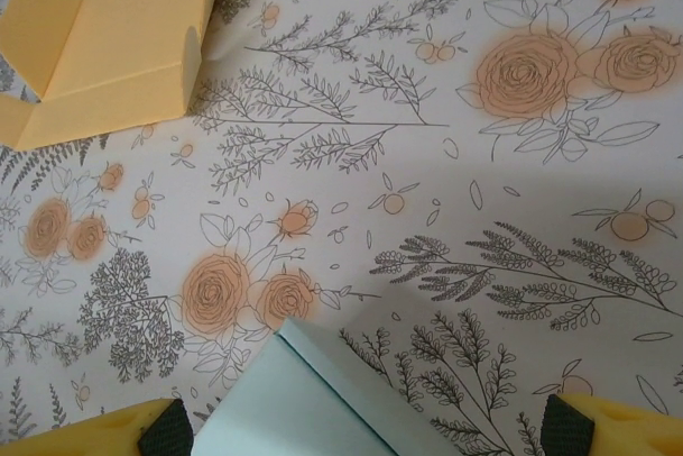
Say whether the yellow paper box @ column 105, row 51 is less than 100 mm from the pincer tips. No.
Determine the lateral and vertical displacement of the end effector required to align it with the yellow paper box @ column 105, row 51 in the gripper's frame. 175 mm to the left and 70 mm up.
